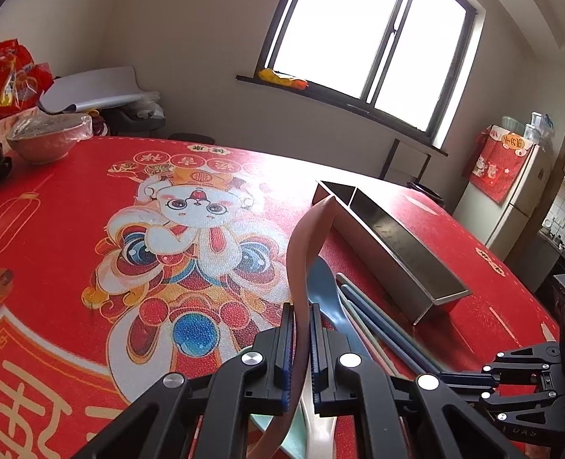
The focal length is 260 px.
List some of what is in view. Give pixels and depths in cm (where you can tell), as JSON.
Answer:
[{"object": "covered bowl", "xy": [47, 141]}, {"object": "pink spoon", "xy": [302, 251], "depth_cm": 12.2}]

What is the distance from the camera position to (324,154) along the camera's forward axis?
1.425 m

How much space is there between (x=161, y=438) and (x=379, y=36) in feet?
5.971

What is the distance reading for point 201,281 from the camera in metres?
0.214

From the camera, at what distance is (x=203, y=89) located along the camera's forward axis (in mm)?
1081

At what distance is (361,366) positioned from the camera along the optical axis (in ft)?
0.234

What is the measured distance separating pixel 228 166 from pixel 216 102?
0.861m

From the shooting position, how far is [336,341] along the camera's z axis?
91 mm

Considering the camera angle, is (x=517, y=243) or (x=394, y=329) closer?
(x=394, y=329)

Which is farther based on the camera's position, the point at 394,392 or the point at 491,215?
the point at 491,215

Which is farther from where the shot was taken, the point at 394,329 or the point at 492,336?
the point at 492,336

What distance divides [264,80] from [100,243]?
1.188 m

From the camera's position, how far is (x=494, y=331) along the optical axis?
247mm

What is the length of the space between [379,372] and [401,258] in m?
0.314

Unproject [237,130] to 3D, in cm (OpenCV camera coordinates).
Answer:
(-23.5, -51.0, 123.6)

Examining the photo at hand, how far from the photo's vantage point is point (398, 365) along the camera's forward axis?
0.598 feet

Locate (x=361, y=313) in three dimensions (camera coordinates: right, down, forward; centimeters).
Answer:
(7.4, 8.0, 22.5)

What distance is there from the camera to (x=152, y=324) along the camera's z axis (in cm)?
16.1
